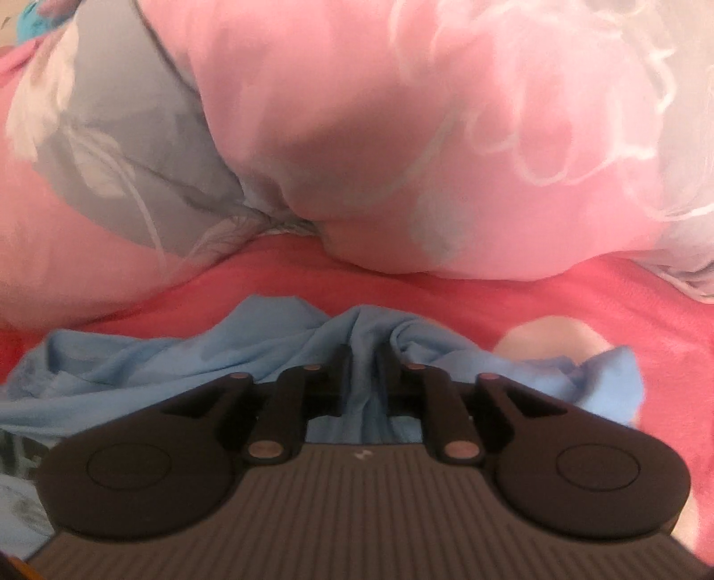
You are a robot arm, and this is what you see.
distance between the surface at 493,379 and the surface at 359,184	4 in
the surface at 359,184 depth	5 in
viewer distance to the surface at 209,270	9 in
